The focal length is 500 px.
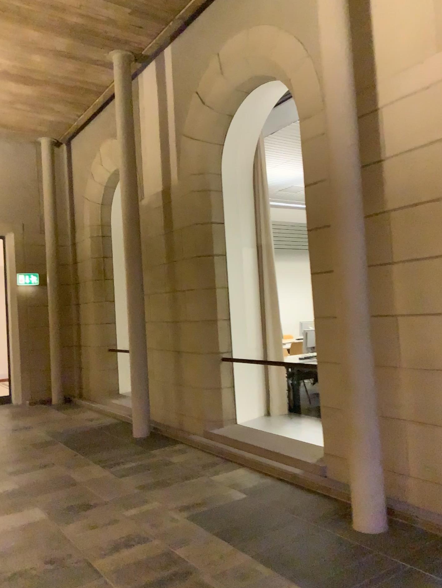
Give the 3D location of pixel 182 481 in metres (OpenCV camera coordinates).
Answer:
(-0.33, 1.62, 4.32)

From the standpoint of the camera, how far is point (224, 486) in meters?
4.15

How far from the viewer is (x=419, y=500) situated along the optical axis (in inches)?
141

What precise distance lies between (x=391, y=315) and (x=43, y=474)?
11.2 feet

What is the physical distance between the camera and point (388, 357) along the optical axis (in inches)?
148

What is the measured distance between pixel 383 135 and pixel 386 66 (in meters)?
0.49

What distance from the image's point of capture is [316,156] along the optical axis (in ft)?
13.9

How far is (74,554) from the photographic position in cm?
313

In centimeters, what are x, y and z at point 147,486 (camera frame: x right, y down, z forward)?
(-63, 163, 425)

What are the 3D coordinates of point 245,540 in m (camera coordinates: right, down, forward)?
(0.15, 1.55, 3.17)

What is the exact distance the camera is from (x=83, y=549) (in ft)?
10.4

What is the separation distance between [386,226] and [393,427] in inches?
59.2

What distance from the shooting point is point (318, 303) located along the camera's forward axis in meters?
4.24

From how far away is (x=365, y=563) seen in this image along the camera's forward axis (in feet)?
9.30

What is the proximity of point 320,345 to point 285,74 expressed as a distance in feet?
8.41

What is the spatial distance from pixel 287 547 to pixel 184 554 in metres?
0.63

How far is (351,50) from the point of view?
3330mm

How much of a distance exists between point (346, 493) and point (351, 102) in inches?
108

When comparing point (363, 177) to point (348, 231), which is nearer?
point (348, 231)
